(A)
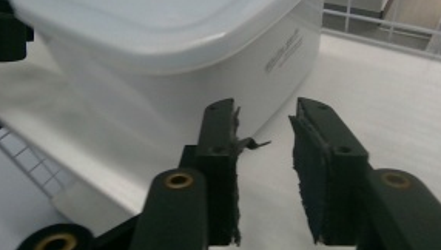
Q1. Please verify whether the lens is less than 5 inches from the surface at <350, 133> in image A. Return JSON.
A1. {"value": true}

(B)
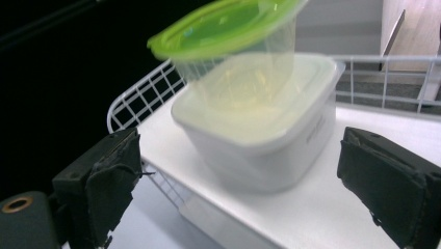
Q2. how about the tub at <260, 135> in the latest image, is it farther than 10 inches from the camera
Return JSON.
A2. {"value": false}

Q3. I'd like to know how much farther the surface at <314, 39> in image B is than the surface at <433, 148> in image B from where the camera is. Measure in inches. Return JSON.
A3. {"value_in": 59.3}

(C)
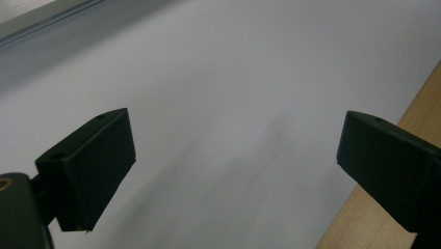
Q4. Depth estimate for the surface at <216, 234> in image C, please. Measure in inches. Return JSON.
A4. {"value_in": 4.4}

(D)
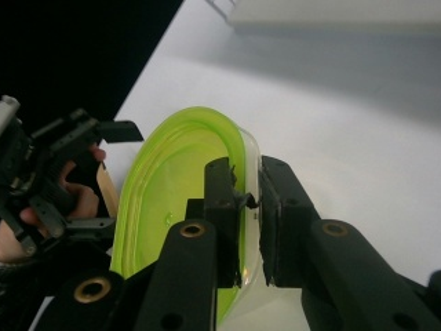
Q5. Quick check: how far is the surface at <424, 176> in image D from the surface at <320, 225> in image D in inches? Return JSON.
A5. {"value_in": 3.9}

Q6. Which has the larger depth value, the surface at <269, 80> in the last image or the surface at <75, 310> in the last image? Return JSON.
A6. {"value": "surface at <269, 80> in the last image"}

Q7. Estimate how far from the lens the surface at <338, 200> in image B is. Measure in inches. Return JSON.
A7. {"value_in": 6.2}

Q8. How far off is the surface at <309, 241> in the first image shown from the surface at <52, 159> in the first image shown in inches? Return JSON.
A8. {"value_in": 4.8}

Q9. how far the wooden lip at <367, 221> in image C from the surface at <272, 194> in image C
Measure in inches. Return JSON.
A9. {"value_in": 2.1}

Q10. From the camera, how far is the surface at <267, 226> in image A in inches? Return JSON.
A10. {"value_in": 4.9}

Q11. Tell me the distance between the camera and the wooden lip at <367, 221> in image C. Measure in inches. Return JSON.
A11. {"value_in": 4.8}

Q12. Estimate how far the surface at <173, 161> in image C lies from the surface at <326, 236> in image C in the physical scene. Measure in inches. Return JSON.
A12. {"value_in": 3.6}

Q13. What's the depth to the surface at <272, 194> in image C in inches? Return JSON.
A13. {"value_in": 4.9}

